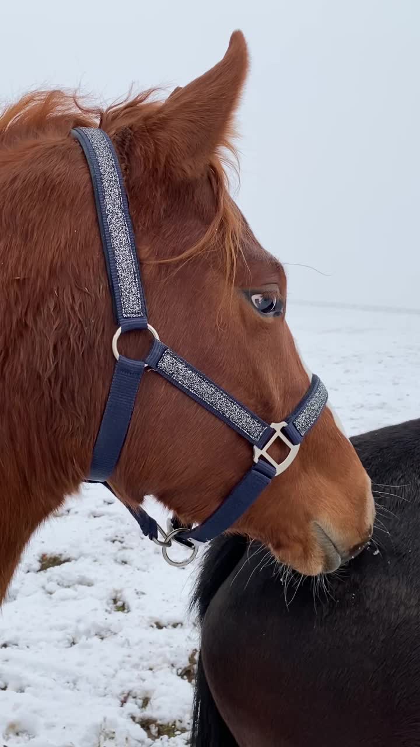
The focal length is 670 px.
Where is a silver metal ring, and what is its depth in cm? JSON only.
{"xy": [119, 335], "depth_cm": 65.7}
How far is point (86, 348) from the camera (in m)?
0.661
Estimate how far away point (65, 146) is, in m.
0.689
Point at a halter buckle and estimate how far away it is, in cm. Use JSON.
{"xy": [270, 442], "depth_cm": 74.1}
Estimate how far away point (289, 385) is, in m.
0.760
